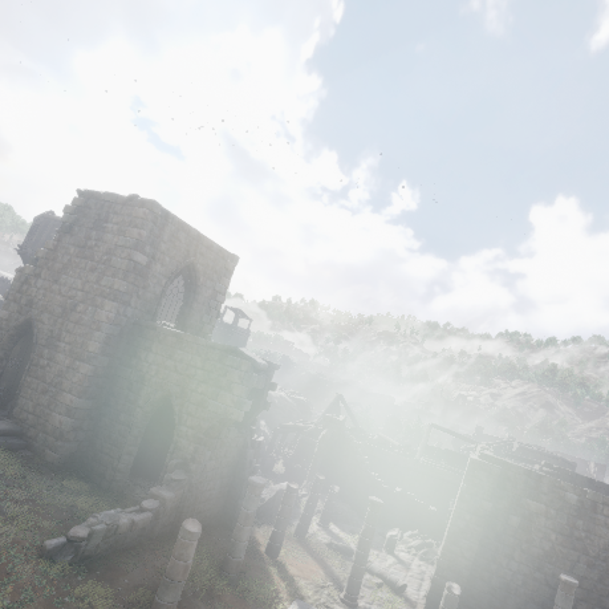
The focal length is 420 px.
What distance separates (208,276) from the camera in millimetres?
21033

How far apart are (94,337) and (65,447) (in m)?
4.12

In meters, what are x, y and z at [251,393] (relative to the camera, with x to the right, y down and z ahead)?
(-2.19, 3.93, 18.38)

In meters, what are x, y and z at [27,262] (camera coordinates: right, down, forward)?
(-20.87, -2.95, 35.27)

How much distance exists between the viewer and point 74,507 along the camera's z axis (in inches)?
537

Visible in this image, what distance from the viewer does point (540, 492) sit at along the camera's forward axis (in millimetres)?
15996

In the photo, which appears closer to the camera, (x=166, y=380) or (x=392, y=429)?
(x=166, y=380)

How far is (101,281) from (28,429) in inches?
242

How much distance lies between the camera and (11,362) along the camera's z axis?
18.8 metres

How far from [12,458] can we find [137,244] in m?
8.67

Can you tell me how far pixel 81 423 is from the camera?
16579mm

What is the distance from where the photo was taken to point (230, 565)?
13428 mm

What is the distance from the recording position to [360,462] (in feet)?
92.4

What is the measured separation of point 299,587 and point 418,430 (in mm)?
47384

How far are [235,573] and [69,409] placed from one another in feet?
27.7

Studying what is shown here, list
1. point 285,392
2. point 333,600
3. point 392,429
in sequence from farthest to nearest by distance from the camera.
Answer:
point 392,429, point 285,392, point 333,600

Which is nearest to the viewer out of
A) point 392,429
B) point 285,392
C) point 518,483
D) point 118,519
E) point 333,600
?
point 118,519

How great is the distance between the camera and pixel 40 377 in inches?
684

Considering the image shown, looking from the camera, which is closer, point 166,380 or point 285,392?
point 166,380

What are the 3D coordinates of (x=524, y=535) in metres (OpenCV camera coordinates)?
(9.01, 9.48, 15.79)

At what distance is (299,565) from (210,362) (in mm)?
9199

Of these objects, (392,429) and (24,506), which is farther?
(392,429)

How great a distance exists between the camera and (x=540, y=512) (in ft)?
51.6
